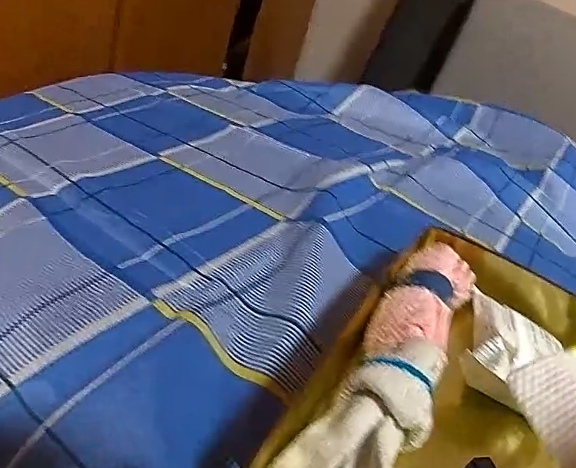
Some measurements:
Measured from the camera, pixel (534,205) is 59.4cm away.
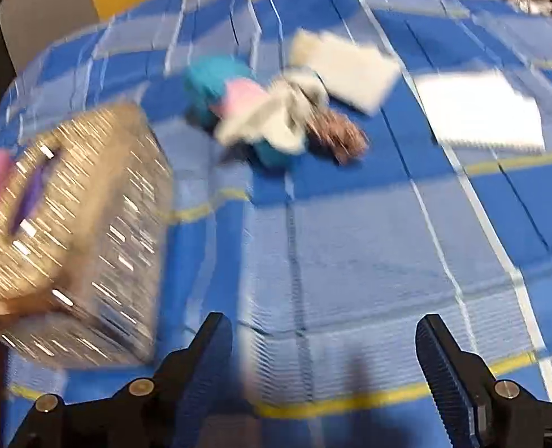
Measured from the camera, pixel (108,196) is 18.5cm away.
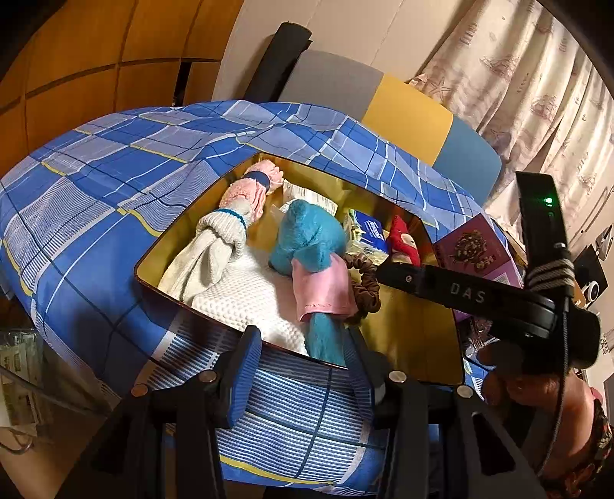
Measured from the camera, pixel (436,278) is 11.9cm away.
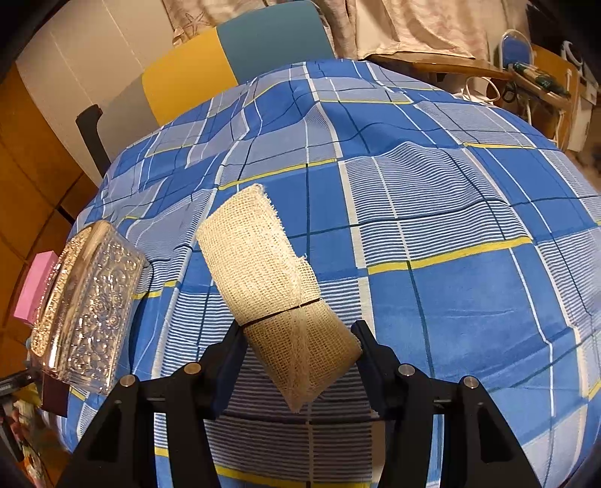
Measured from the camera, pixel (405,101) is 30.4cm away.
